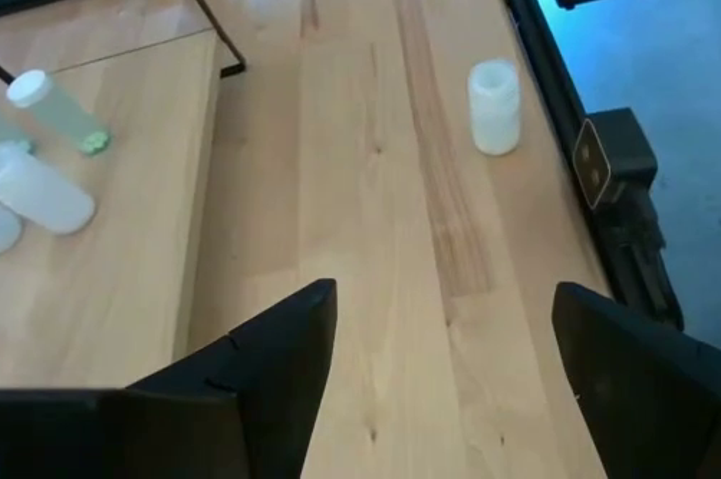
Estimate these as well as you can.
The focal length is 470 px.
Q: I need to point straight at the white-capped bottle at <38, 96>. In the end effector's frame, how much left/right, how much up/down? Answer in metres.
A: Shift 0.255 m to the left and 0.032 m up.
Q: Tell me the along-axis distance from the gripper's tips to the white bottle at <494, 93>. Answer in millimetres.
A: About 197 mm.
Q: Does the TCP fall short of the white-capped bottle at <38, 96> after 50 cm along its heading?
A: no
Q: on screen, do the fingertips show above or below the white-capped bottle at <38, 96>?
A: The fingertips appear below the white-capped bottle at <38, 96> in the image.
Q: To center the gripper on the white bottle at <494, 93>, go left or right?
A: Right.
